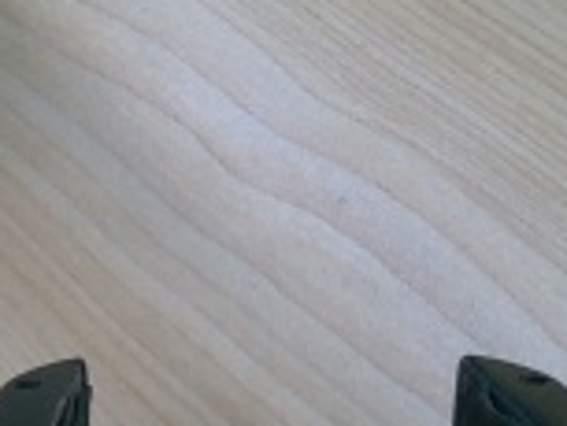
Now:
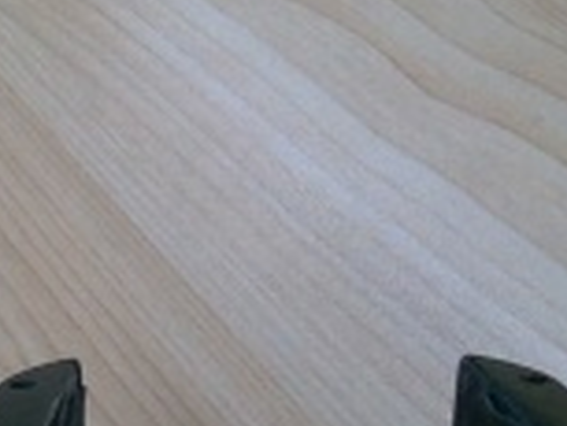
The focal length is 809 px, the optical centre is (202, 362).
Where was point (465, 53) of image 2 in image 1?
[271, 132]
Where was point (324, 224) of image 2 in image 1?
[128, 313]
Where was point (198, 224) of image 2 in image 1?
[8, 317]
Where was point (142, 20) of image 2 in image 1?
out of view
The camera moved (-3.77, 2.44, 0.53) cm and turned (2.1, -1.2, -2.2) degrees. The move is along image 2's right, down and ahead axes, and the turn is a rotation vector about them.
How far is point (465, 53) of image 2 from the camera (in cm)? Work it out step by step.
Match in image 1: (271, 132)
Lens distortion: small
Without the rotation = (271, 132) rotated by (-2.1, 1.2, 2.2) degrees = (296, 166)
Shift in x = 296 - 465 = -169 px
Pixels from centre = 296 - 202 = 94 px
Depth = (focal length · move right - pixels from centre · move ahead) / shift = (809 · (-3.77) - 94 · 0.53) / (-169) = (-3049.93 - 49.82) / (-169) = -3099.75 / (-169) = 18.3 cm
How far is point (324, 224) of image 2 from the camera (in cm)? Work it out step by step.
Match in image 1: (128, 313)
Lens distortion: small
Without the rotation = (128, 313) rotated by (-2.1, 1.2, 2.2) degrees = (147, 340)
Shift in x = 147 - 324 = -177 px
Pixels from centre = 147 - 202 = -55 px
Depth = (focal length · move right - pixels from centre · move ahead) / shift = (809 · (-3.77) - (-55) · 0.53) / (-177) = (-3049.93 - (-29.15)) / (-177) = -3020.78 / (-177) = 17.1 cm
